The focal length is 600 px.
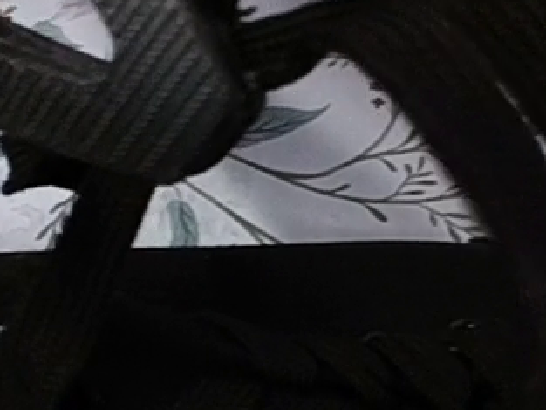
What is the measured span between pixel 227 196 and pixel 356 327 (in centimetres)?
7.2

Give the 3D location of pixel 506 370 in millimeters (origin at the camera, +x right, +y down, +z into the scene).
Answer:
(38, 27, 90)

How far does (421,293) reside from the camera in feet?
0.355

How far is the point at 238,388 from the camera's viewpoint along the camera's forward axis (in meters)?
0.086

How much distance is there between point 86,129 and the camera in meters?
0.065

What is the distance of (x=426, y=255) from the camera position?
11.4 centimetres

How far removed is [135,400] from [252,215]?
0.270 feet

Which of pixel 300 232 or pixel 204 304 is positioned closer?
pixel 204 304

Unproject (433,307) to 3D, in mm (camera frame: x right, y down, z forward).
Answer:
(29, 19, 105)

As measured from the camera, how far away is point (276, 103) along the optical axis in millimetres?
182

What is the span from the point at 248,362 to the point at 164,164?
1.43 inches

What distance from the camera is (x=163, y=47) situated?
0.201 ft

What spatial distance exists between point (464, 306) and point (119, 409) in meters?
0.063

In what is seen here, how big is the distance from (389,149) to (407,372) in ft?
0.301

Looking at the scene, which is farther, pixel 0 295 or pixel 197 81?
pixel 0 295

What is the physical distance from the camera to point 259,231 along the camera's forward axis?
0.525 ft

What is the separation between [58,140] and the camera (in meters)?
0.066

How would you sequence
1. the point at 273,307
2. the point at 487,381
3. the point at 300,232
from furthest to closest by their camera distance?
the point at 300,232, the point at 273,307, the point at 487,381

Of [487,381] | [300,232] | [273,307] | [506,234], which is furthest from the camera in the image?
[300,232]

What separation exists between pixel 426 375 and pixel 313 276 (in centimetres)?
3.4

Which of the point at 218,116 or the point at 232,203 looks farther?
the point at 232,203

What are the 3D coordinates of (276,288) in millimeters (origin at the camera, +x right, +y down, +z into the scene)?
(1, 16, 114)

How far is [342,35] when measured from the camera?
0.058 metres
